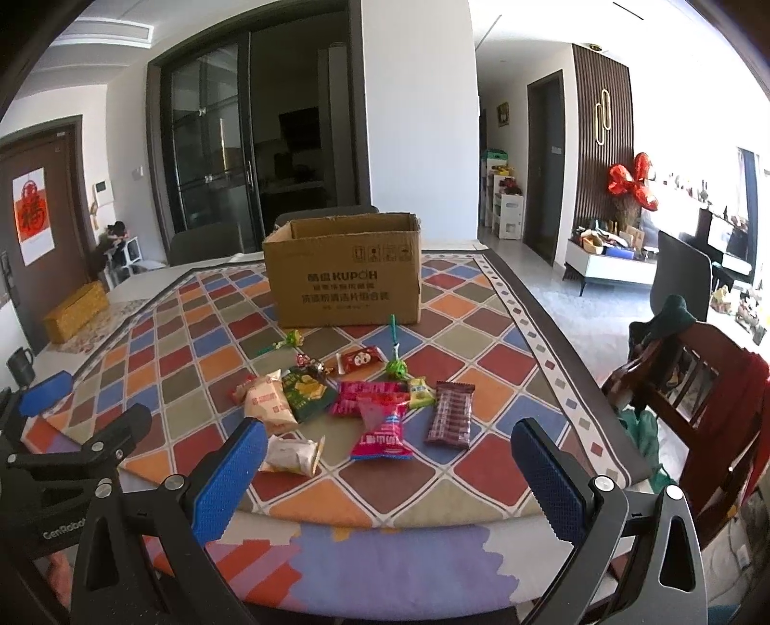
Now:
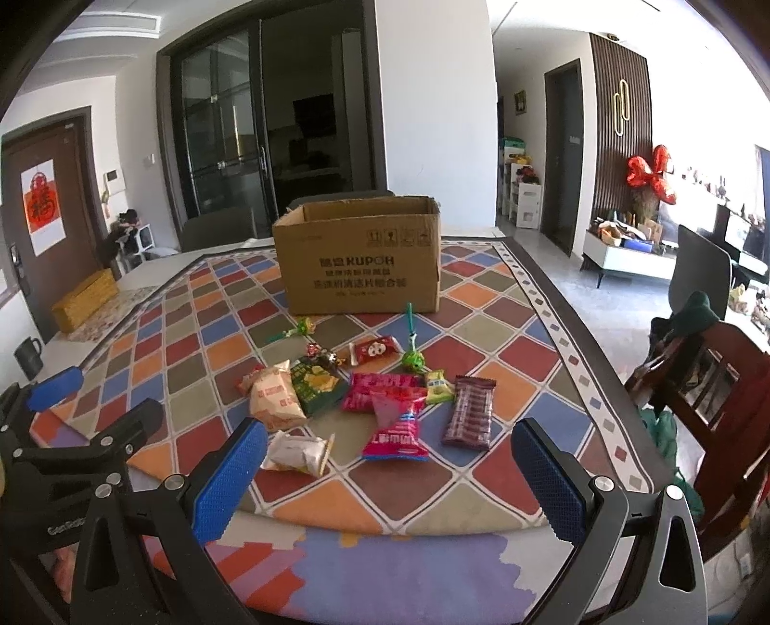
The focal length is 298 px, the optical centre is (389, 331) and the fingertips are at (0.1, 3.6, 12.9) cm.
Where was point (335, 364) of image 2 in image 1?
[323, 373]
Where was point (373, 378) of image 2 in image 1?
[359, 385]
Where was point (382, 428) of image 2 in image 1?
[369, 430]
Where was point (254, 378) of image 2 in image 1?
[247, 387]
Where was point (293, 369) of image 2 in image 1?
[284, 378]
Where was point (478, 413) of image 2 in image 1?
[458, 415]
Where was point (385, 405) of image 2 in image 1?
[371, 410]
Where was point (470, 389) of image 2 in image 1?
[451, 393]
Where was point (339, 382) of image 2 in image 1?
[327, 390]
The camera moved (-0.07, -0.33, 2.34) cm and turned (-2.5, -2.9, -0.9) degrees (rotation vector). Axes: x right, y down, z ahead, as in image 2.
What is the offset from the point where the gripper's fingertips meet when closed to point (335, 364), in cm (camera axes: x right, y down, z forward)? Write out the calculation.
Match in image 1: (323, 373)
Lens distortion: small
With the camera's turn undone = (323, 373) rotated by (2.5, 2.9, 0.9) degrees = (338, 359)
Parallax in y = 359 - 364 = -5 px, too small to triangulate
Estimated depth ≈ 34.5 cm
Right of the camera ≈ -6.4 cm
Down from the camera ≈ 3.9 cm
Offset = (right, down, depth) - fingertips = (-6.4, 3.9, 34.5) - (0.1, 3.6, 12.9) = (-6.5, 0.3, 21.6) cm
Between the fingers? no
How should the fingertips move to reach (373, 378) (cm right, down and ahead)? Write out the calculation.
Match in image 1: (359, 385)
Lens distortion: small
With the camera's turn undone = (359, 385) rotated by (2.5, 2.9, 0.9) degrees = (374, 371)
Parallax in y = 371 - 378 = -7 px, too small to triangulate
Estimated depth ≈ 31.4 cm
Right of the camera = (x - centre x) · depth / focal length = (373 - 389) · 31.4 / 298 = -1.7 cm
Down from the camera = (y - centre y) · depth / focal length = (378 - 331) · 31.4 / 298 = 5.0 cm
Offset = (right, down, depth) - fingertips = (-1.7, 5.0, 31.4) - (0.1, 3.6, 12.9) = (-1.8, 1.4, 18.5) cm
Between the fingers? no
